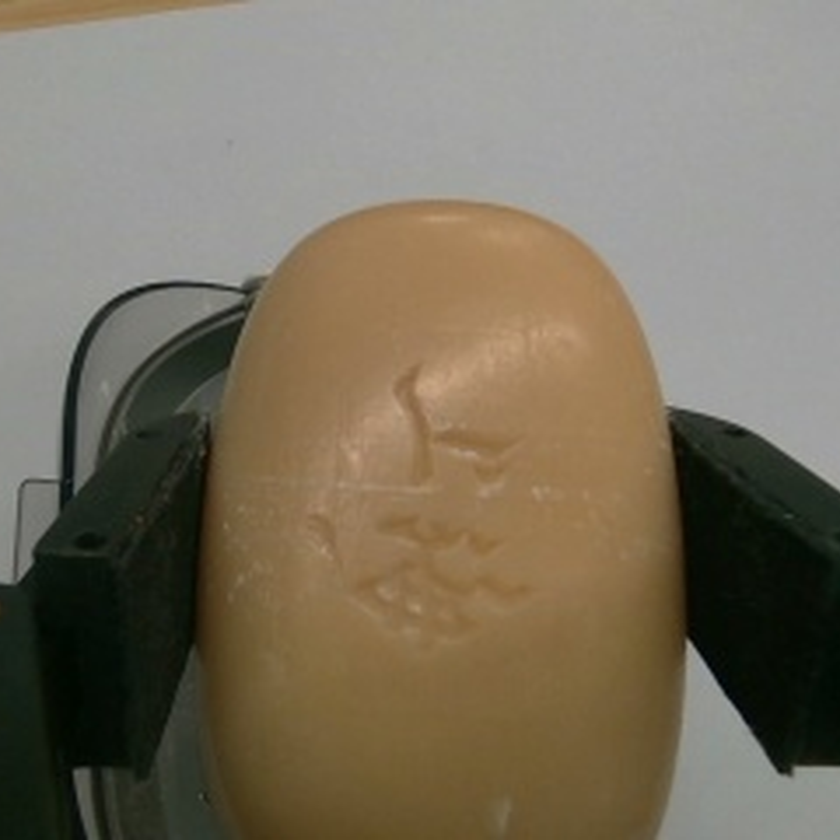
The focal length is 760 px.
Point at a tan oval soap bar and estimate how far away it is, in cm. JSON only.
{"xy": [439, 635], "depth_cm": 7.5}
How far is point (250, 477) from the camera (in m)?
0.08
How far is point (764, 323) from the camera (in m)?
0.23
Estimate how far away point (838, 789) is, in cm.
15.9
